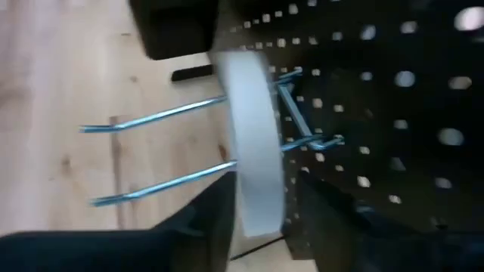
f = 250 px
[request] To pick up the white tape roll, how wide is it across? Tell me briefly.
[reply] About 18 mm, judging by the image.
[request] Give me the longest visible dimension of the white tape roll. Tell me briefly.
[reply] 84 mm end to end.
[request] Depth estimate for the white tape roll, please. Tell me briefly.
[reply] Maybe 106 mm.
